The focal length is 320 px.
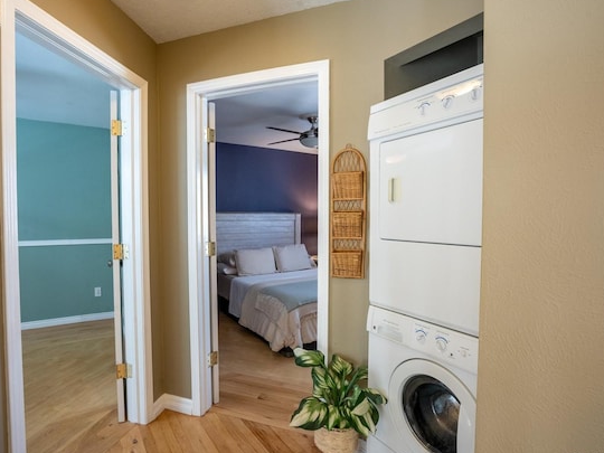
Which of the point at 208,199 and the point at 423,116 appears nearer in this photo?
the point at 423,116

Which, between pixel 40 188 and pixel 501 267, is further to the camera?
pixel 40 188

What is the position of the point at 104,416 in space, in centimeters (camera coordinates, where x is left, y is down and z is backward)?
(131, 126, -199)

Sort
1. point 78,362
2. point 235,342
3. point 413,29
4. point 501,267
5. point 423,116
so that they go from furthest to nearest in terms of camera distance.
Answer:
point 235,342
point 78,362
point 413,29
point 423,116
point 501,267

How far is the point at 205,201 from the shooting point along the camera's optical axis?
205 cm

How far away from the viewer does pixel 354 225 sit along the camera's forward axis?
1.71 metres

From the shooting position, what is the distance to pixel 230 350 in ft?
10.4

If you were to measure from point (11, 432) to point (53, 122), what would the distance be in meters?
3.84

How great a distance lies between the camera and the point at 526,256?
61cm

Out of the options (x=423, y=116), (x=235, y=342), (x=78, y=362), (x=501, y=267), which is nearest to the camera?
(x=501, y=267)

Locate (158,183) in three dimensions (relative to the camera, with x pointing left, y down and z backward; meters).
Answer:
(0.97, -0.28, -2.06)

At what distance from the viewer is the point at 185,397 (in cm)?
208

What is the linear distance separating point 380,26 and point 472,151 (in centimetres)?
94

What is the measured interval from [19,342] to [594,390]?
5.55ft

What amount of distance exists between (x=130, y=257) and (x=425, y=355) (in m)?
1.67

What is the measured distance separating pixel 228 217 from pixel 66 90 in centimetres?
257

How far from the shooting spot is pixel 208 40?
6.44 feet

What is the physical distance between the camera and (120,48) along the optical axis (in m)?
1.71

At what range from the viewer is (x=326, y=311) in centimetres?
182

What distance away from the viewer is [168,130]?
2.05m

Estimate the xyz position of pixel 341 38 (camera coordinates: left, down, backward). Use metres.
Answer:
(-0.21, -1.01, -1.75)

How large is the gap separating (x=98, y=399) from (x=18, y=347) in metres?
1.34

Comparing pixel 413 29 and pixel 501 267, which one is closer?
pixel 501 267
